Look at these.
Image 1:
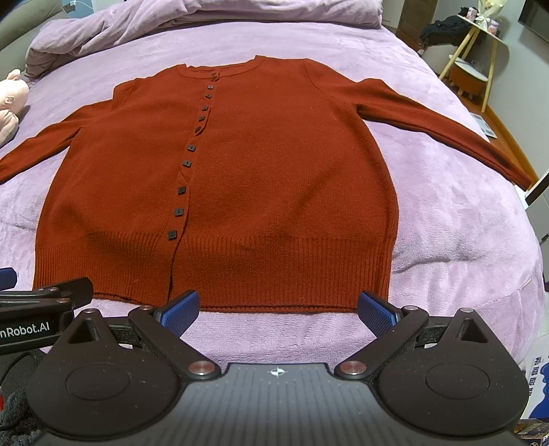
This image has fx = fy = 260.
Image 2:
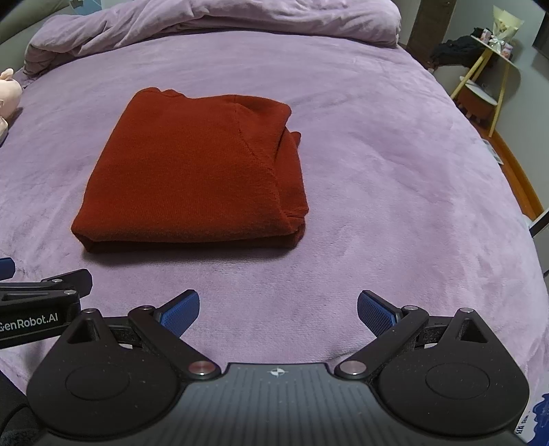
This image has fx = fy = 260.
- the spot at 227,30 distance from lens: 26.2 in.
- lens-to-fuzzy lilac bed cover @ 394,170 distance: 12.2 in.
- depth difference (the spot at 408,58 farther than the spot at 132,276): 17.1 in.
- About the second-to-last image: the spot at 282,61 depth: 17.8 in.
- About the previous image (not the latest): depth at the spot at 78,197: 10.0 in.
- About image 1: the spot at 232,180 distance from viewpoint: 11.1 in.
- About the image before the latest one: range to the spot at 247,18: 26.8 in.
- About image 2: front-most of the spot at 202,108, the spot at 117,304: The spot at 117,304.
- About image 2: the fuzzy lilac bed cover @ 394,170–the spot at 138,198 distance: 12.0 in.
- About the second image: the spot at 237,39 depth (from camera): 23.4 in.
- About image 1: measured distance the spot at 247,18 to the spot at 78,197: 33.8 in.
